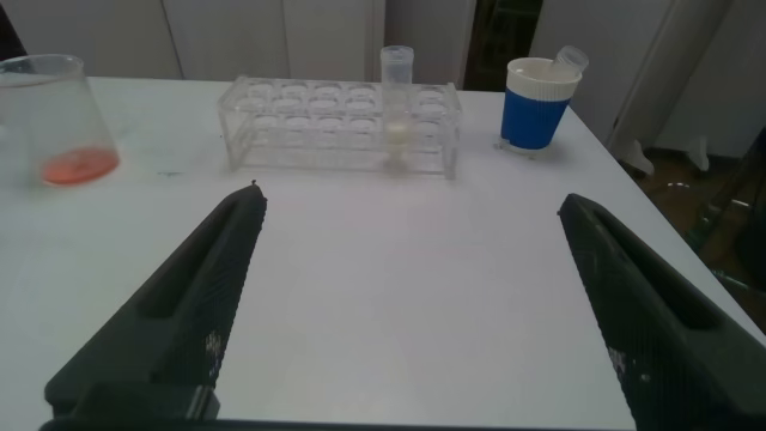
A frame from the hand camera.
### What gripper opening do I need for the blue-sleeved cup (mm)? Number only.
63

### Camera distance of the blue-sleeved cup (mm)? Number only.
397

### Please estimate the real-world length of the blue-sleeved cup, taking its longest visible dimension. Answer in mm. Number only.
104

